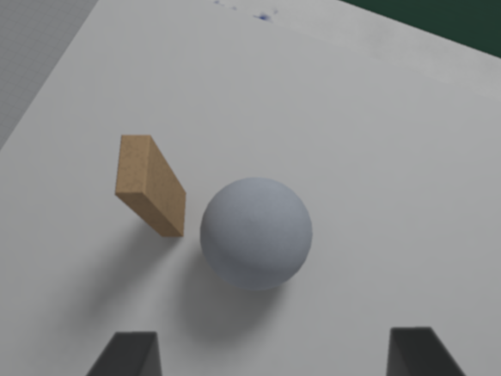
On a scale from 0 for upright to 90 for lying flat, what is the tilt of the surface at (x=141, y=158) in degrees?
88°
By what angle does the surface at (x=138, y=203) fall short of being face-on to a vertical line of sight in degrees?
90°
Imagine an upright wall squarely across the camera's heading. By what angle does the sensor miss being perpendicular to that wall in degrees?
20°
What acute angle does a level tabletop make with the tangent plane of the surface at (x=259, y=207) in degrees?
10°
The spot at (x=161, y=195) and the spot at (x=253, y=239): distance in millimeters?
48 mm
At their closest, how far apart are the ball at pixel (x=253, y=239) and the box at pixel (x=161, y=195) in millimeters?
15 mm
